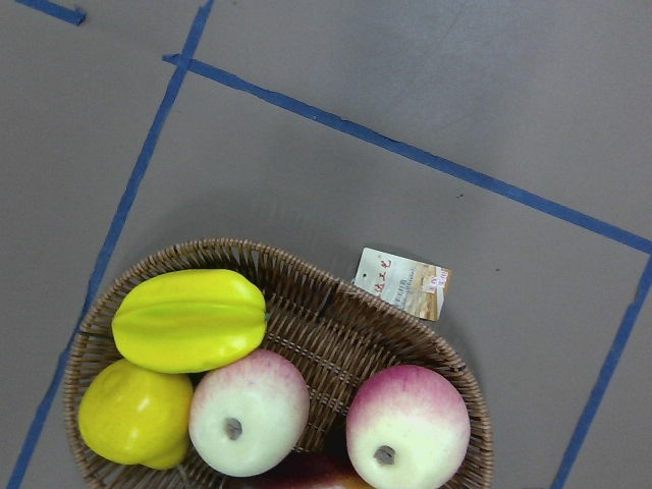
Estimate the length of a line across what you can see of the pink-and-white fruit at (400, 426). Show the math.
True size ≈ 7.8 cm
Edge pixels: (346, 426), (469, 426)
Size in pixels = 469 − 346 = 123 px
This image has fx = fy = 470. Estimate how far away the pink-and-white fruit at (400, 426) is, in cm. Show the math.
Distance = focal length × true size / size in pixels = 470 × 7.8 / 123 = 29.8 cm
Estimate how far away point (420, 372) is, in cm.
31.8
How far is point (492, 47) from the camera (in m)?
0.365
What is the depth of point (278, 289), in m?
0.355
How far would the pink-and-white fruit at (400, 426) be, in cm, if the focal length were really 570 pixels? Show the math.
Distance = focal length × true size / size in pixels = 570 × 7.8 / 123 = 36.1 cm
